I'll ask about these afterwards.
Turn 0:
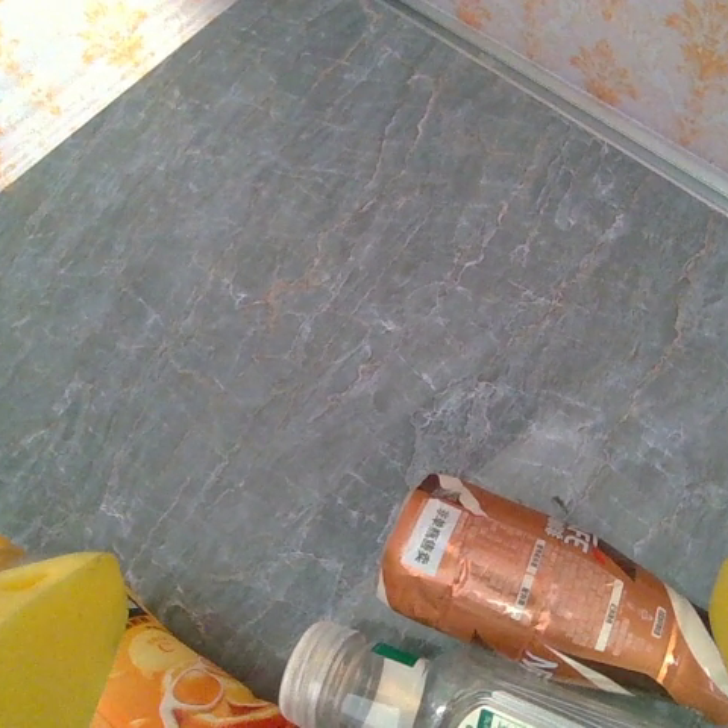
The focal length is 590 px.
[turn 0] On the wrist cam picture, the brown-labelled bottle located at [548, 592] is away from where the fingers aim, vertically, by 9.4 cm down.
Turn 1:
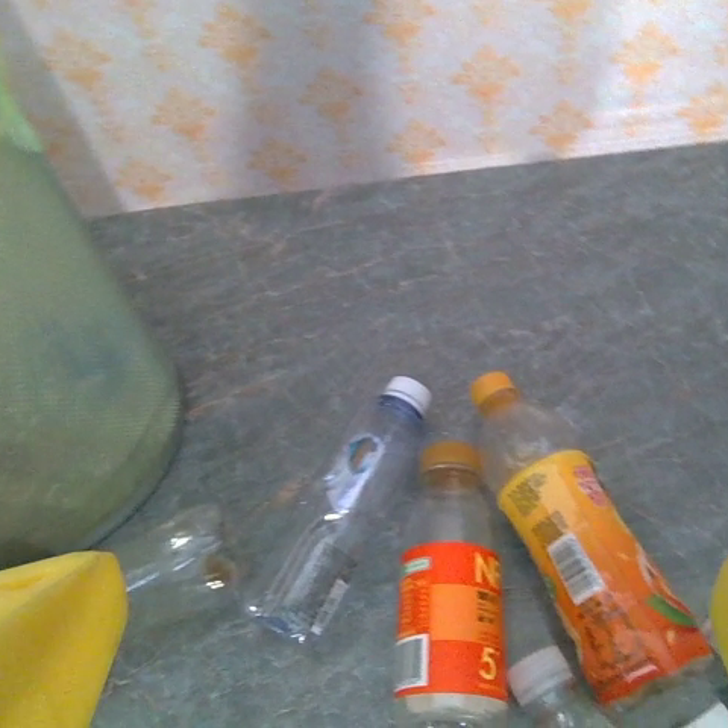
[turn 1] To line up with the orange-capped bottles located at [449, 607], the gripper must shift right.
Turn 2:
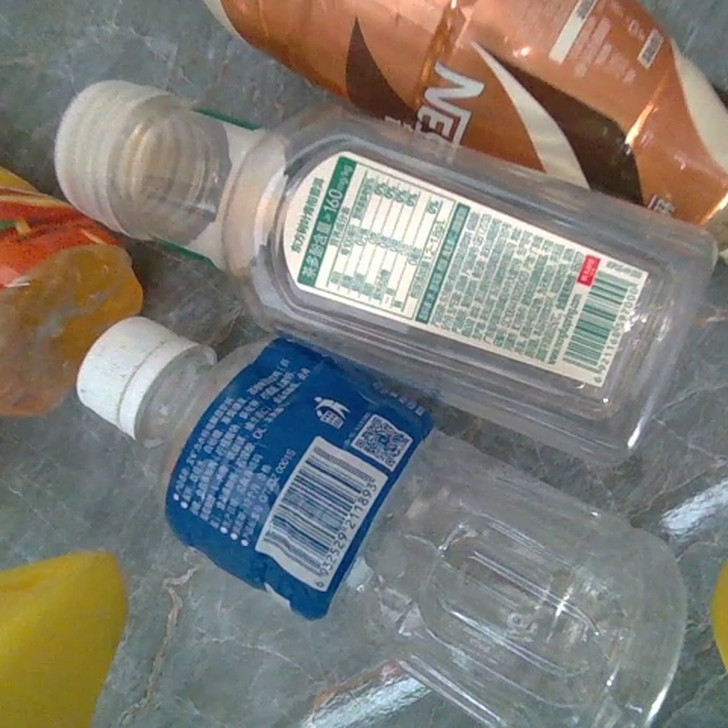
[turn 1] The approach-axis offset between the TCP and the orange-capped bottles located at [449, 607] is 15.0 cm.
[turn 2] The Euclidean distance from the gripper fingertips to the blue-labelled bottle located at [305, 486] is 4.4 cm.
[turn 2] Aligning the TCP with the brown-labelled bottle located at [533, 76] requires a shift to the right.
